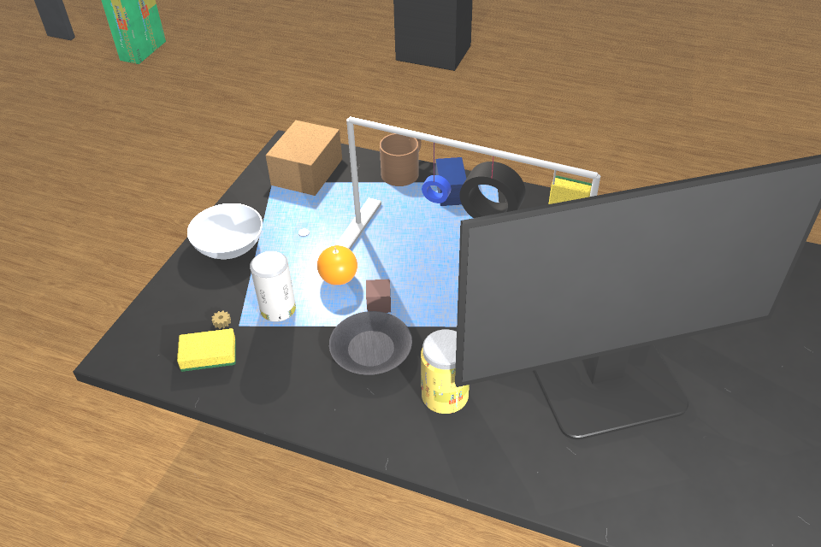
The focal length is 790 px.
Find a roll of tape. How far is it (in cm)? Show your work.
Pixel: (499, 180)
Edges: (460, 193), (523, 181)
Size in pixels = sqrt((523 - 460)^2 + (193 - 181)^2) = 64 px
Actual size ≈ 11.6 cm
Depth = focal length * actual size / size in pixels = 790 * 11.6 / 64 = 143.2 cm
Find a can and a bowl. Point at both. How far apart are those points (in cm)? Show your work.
Can: pixel (273, 285), depth ≈ 136.3 cm
Bowl: pixel (225, 230), depth ≈ 160.5 cm
Gap in the image plane ≈ 17.8 cm
Depth gap = 160.5 - 136.3 = 24.2 cm
Distance = sqrt(gap in the image plane^2 + depth gap^2) = sqrt(17.8^2 + 24.2^2) = 30.0 cm
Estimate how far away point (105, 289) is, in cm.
240.3
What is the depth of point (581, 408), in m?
1.275
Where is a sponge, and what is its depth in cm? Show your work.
Pixel: (206, 349)
Edges: (178, 353), (235, 346)
Size in pixels = sqrt((235 - 178)^2 + (353 - 346)^2) = 57 px
Actual size ≈ 9.8 cm
Depth = focal length * actual size / size in pixels = 790 * 9.8 / 57 = 135.8 cm
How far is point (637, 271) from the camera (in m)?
1.116
